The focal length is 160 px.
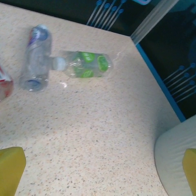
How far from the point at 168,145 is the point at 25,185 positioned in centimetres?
32.8

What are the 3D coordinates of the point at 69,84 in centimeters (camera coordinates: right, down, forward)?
(-7.0, -3.4, 39.8)

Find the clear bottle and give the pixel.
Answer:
[36,57]

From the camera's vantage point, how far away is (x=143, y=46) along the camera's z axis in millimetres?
765

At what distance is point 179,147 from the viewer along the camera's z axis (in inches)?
14.25

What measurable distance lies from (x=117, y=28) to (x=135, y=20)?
87 millimetres

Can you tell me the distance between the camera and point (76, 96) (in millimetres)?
388

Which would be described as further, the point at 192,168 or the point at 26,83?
the point at 26,83

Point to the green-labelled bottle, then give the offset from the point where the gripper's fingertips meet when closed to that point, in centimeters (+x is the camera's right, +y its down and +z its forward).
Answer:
[87,64], offset (-2.9, -11.5, 29.5)

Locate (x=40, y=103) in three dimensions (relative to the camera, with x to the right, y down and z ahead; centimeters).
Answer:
(-11.9, 1.1, 32.9)

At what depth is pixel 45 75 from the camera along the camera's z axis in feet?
1.016

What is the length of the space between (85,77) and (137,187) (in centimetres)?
28.7

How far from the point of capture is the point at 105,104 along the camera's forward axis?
0.428 meters

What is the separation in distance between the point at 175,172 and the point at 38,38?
0.429 metres

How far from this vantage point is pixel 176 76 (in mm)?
652

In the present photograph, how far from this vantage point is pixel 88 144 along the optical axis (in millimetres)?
338

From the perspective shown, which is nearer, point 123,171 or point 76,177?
point 76,177

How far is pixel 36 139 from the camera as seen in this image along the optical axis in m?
0.289

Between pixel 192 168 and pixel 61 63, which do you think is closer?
pixel 192 168
